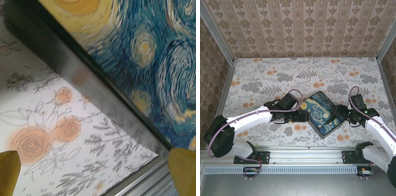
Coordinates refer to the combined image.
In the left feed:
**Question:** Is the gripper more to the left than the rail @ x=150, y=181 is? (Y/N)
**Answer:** Y

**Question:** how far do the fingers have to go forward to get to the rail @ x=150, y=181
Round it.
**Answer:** about 0.12 m

